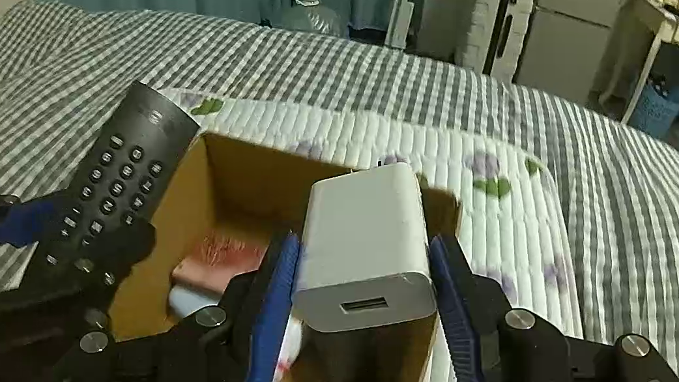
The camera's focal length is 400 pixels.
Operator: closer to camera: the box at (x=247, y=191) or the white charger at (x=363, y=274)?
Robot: white charger
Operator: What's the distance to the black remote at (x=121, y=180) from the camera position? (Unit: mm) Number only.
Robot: 155
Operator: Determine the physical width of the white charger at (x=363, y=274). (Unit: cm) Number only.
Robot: 3.7
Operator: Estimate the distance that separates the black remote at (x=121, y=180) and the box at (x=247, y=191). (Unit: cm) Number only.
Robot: 21.2
